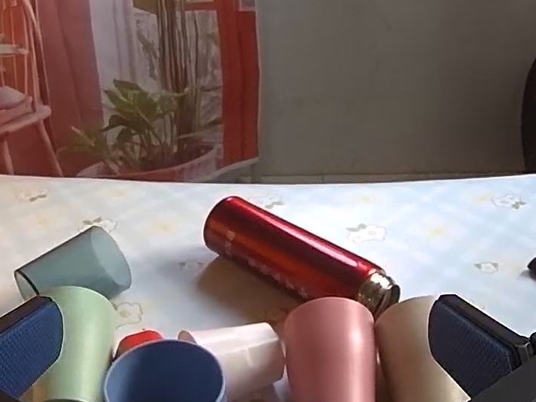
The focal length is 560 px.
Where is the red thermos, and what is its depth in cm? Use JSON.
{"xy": [295, 250], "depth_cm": 50.3}
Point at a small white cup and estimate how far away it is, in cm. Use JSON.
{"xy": [240, 345], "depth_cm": 39.8}
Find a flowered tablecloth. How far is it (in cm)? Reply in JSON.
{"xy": [423, 205], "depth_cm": 66.0}
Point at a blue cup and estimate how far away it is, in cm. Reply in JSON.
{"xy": [167, 397], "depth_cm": 34.5}
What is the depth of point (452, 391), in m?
0.342
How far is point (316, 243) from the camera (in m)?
0.499
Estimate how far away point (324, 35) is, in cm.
154.9
